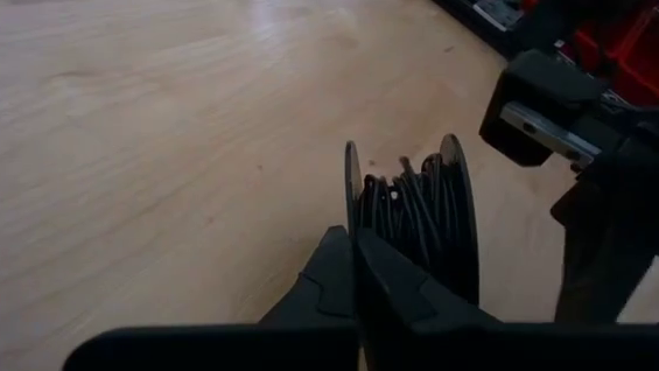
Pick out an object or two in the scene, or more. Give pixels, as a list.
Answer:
- cord (412, 205)

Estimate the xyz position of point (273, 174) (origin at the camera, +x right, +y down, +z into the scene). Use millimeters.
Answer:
(-25, -5, 169)

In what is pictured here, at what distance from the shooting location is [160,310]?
0.372 feet

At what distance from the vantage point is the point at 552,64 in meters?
0.15

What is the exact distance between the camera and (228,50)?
209 millimetres

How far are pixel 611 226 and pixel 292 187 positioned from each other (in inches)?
4.79

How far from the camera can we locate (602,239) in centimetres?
13.3

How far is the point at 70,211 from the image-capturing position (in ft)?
0.39

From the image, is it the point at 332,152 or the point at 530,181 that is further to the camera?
the point at 530,181

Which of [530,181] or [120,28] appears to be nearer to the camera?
[120,28]

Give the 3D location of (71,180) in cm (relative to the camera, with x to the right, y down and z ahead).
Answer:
(-8.7, -0.2, 12.4)

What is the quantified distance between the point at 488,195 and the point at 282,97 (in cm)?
14.3

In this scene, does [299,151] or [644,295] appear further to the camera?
[644,295]

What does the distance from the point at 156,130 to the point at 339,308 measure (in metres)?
0.12

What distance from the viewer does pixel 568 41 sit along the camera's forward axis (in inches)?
18.18

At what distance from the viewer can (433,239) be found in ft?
0.37

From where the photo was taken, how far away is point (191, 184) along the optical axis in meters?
0.14

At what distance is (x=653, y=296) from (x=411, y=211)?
257 millimetres
